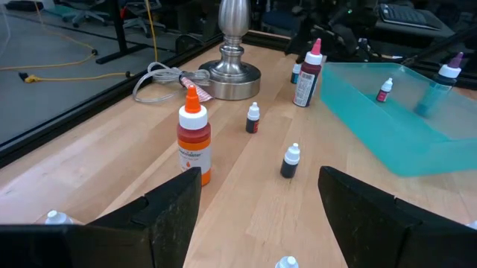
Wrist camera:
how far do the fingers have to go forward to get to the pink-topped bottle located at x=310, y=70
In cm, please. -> 33.0 cm
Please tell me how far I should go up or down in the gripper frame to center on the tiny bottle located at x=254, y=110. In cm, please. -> 3.0 cm down
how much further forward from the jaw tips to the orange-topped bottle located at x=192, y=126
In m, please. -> 0.125 m
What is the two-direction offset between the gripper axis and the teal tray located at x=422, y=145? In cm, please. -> 20.9 cm to the right, then 5.3 cm down
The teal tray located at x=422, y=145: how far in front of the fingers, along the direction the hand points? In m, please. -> 0.171 m
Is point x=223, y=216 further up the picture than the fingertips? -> No
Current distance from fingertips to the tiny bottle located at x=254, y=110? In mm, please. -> 255 mm
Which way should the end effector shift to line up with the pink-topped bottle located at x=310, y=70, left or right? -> Right
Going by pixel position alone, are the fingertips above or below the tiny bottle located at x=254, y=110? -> Below
